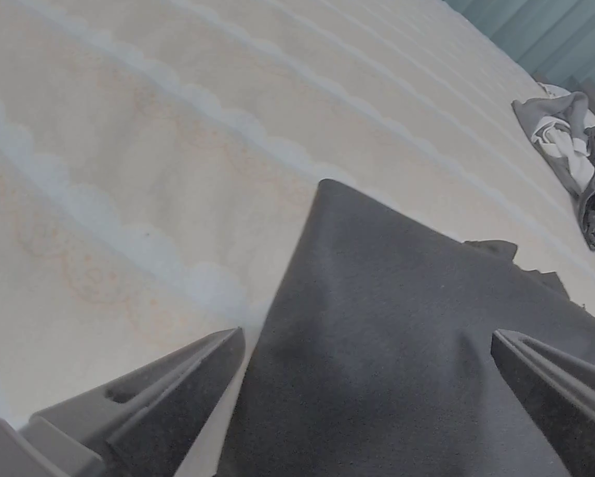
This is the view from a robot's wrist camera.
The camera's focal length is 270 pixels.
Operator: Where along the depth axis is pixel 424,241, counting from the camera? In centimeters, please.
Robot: Somewhere near 12.6cm.
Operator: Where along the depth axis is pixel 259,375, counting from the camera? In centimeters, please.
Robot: Somewhere near 9.3cm.
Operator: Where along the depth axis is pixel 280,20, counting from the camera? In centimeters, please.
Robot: Somewhere near 19.1cm.
